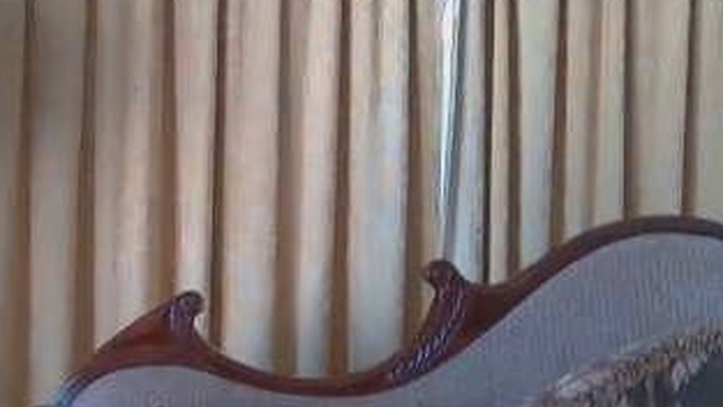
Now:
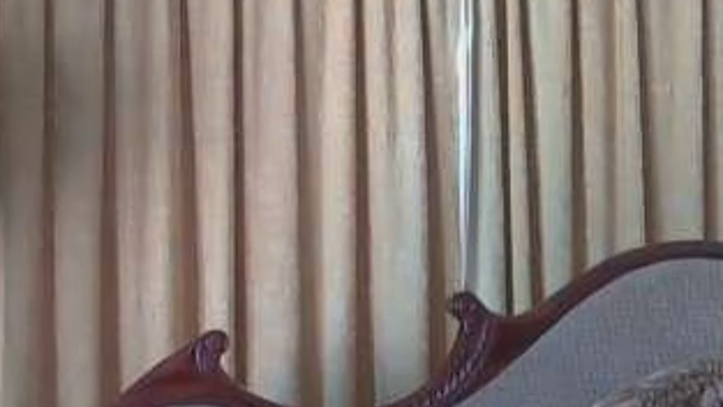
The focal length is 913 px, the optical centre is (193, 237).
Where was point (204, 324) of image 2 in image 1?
[179, 286]
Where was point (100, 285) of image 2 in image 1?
[76, 244]
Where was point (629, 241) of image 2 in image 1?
[607, 215]
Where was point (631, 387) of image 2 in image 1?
[603, 359]
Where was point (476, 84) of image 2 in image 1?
[462, 52]
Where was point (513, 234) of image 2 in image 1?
[493, 205]
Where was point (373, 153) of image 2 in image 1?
[355, 119]
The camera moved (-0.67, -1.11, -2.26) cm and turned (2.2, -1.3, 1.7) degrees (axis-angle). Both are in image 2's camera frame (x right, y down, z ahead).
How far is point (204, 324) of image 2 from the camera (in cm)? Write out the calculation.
Match in image 1: (179, 286)
Lens distortion: small
With the camera's turn undone = (179, 286) rotated by (-2.2, 1.3, -1.7) degrees = (202, 321)
Disparity in y = 321 - 324 = -3 px, too small to triangulate
Depth ≈ 253.9 cm
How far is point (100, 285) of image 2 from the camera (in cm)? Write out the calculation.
Match in image 1: (76, 244)
Lens distortion: small
With the camera's turn undone = (76, 244) rotated by (-2.2, 1.3, -1.7) degrees = (98, 282)
Disparity in y = 282 - 285 = -3 px, too small to triangulate
Depth ≈ 257.6 cm
